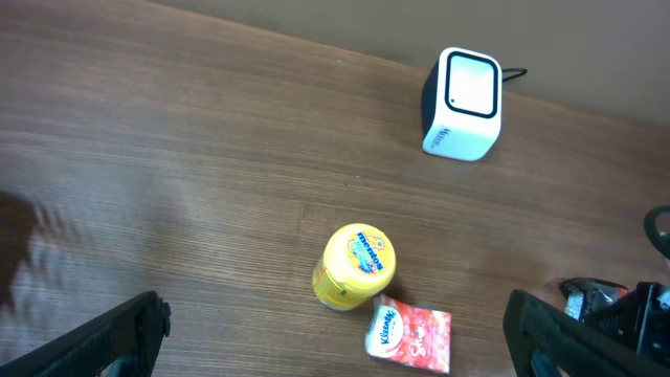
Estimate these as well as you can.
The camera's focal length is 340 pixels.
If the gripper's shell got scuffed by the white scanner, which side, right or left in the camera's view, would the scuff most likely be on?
Right.
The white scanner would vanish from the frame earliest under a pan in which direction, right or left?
Left.
